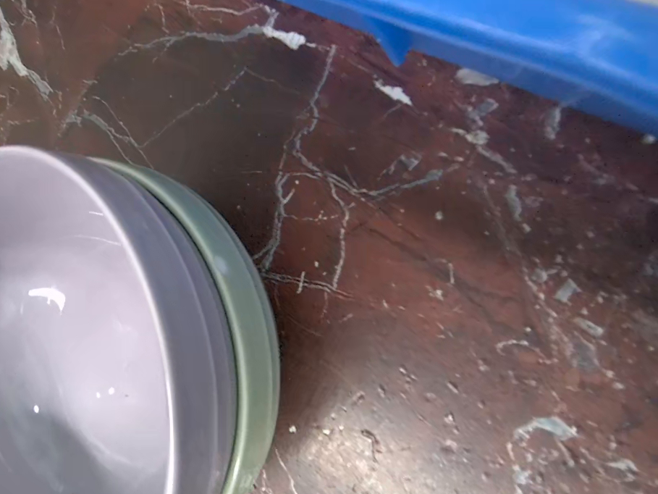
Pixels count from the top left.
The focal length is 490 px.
Input: Distance, the spot at pixel (471, 248) to the spot at pixel (83, 383)? I need it in centimetres. Format: JSON
Output: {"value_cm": 17.1}
Input: More than 10 cm between the camera and the spot at pixel (367, 159)? Format: JSON
Output: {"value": true}
Input: Does the spot at pixel (555, 451) lie beyond 10 cm of the camera? Format: JSON
Output: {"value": true}
Input: Would the spot at pixel (359, 439) be more than 10 cm from the camera in this shot? Format: JSON
Output: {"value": true}
